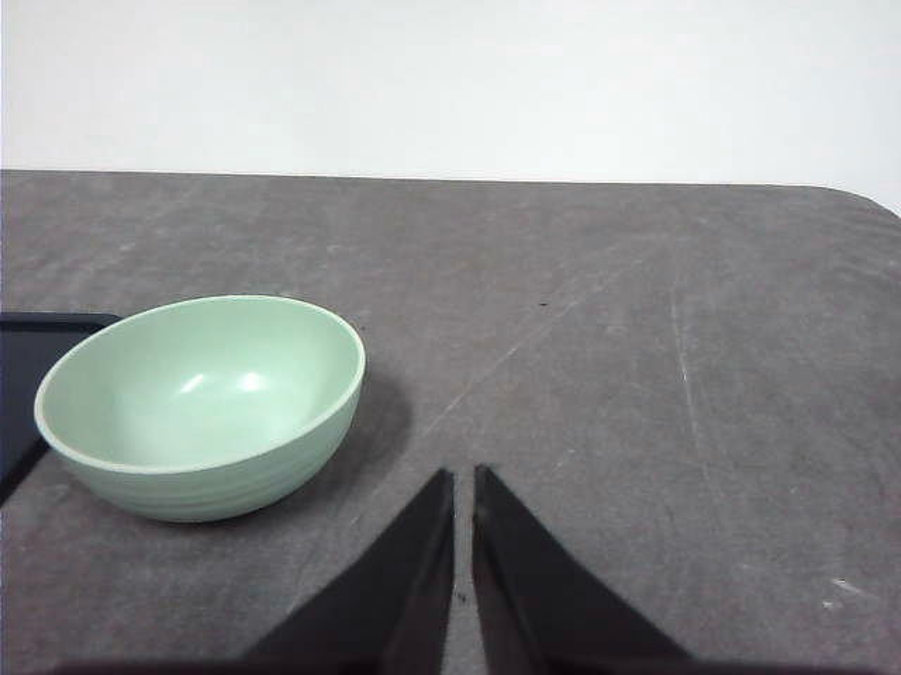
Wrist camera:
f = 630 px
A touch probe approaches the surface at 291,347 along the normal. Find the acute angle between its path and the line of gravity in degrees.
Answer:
73 degrees
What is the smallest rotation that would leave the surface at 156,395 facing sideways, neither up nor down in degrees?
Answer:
19 degrees
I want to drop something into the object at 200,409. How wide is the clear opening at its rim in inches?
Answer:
5.3 inches
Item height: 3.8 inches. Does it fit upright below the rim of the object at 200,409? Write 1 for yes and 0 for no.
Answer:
0
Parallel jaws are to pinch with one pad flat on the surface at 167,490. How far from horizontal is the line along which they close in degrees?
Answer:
14 degrees
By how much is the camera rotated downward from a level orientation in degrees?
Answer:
31 degrees
